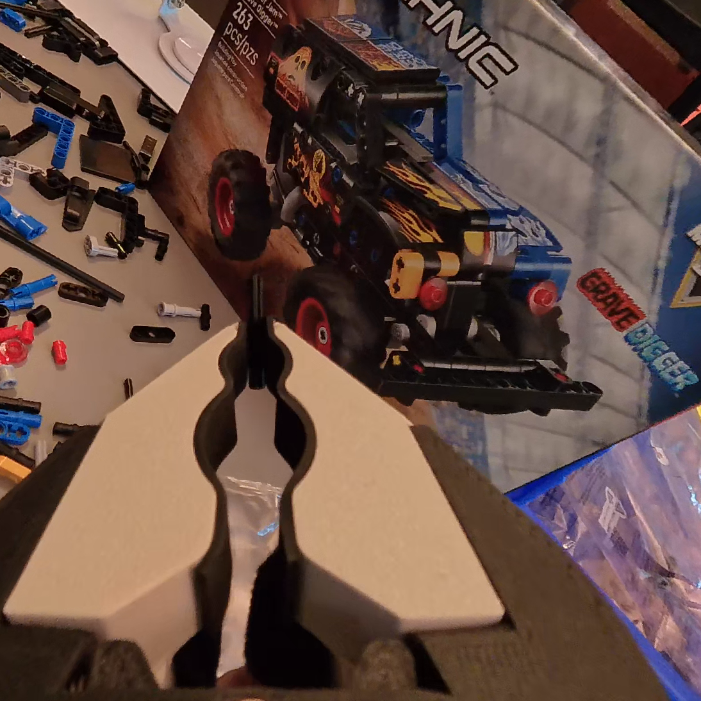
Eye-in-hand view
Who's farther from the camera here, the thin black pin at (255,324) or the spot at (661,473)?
the spot at (661,473)
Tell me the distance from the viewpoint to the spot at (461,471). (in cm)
8.9 cm
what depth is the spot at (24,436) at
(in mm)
177 mm
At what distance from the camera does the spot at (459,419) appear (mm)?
244 mm
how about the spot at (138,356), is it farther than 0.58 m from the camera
no
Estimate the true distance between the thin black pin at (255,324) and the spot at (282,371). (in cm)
2.0 cm
